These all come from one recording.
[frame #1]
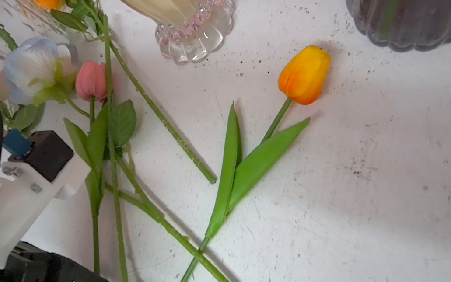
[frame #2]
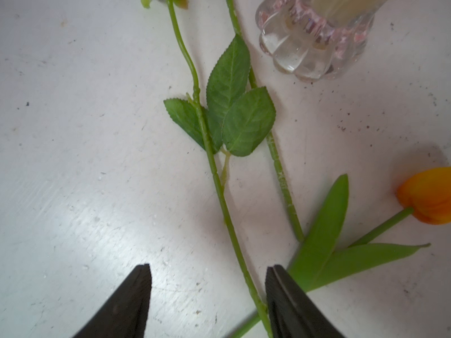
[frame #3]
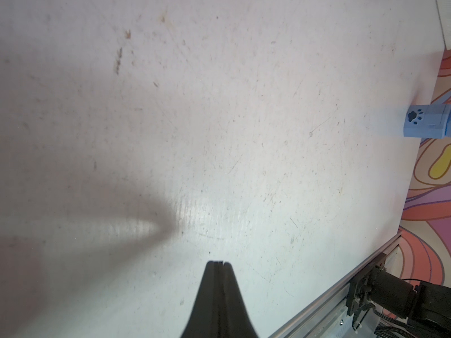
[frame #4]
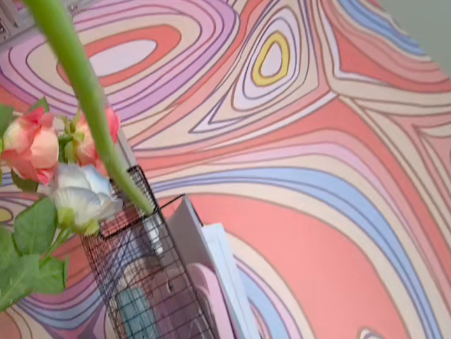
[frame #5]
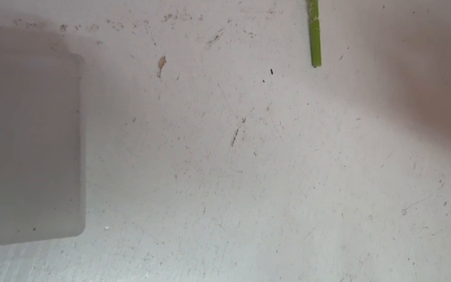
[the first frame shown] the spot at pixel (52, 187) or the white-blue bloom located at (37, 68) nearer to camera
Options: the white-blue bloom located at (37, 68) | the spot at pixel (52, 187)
the spot at pixel (52, 187)
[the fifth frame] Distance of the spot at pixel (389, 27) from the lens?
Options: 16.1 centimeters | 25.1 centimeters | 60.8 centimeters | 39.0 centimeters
25.1 centimeters
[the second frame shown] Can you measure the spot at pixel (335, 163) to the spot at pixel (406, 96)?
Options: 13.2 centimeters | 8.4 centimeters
8.4 centimeters
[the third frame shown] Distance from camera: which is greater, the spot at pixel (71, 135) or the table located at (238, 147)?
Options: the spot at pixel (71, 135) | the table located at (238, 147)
the table located at (238, 147)
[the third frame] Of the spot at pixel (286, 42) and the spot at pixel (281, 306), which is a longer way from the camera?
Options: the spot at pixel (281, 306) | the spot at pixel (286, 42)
the spot at pixel (281, 306)
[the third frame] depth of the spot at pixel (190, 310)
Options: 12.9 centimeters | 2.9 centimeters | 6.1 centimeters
12.9 centimeters
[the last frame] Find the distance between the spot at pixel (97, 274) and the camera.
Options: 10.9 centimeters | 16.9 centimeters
16.9 centimeters
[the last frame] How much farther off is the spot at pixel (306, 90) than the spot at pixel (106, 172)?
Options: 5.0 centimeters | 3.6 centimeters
5.0 centimeters
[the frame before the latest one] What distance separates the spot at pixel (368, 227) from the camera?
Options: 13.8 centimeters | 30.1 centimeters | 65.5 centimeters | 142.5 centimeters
65.5 centimeters
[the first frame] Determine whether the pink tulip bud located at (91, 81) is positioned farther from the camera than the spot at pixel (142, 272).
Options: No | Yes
Yes
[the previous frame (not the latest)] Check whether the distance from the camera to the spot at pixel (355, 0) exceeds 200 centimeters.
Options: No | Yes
No
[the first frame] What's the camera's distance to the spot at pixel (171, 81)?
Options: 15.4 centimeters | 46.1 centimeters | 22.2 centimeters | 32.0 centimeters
32.0 centimeters
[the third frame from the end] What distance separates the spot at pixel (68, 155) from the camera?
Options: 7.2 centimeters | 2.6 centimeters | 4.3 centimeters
7.2 centimeters
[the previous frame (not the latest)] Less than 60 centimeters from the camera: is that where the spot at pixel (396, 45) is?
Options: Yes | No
No
